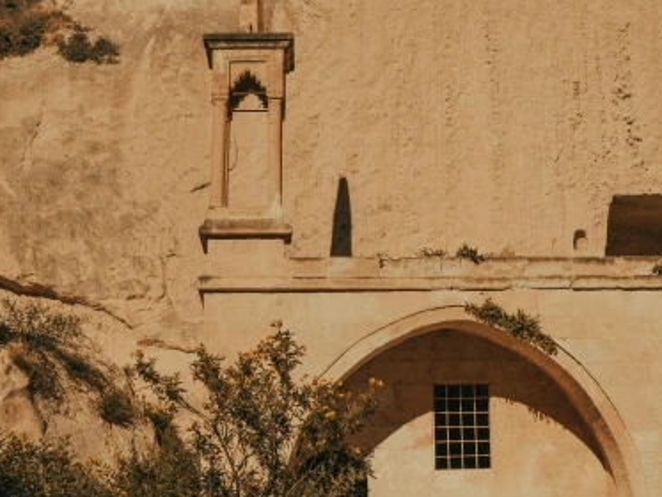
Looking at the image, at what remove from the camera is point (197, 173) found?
75.2ft

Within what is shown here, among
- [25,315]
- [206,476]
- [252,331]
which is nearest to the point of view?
[206,476]

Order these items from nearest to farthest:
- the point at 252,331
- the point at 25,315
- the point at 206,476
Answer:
the point at 206,476, the point at 252,331, the point at 25,315

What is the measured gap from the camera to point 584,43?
73.3 ft

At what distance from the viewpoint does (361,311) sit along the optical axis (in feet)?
55.4

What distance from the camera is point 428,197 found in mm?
22291

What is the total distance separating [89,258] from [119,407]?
281 centimetres

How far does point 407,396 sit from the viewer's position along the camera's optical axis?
17.7m

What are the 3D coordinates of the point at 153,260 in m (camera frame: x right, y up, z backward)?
(-2.94, -0.18, -22.33)

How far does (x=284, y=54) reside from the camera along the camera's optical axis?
18.6 metres

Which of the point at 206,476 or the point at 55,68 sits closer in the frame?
the point at 206,476

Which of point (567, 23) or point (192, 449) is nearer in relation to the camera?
point (192, 449)

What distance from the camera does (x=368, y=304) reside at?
1692 centimetres

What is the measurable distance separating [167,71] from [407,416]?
8.98m

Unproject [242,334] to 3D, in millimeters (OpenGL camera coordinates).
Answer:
(-1097, -1065, -16728)

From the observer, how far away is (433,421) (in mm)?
17681

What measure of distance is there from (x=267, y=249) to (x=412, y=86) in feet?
22.1

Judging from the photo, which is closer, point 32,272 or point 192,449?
point 192,449

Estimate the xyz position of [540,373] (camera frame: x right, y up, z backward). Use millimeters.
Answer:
(2802, -1672, -17806)

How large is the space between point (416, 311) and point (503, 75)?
7037mm

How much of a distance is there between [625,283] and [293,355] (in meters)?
5.12

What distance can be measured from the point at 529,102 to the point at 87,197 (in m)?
7.67

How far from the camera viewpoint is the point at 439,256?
1729cm
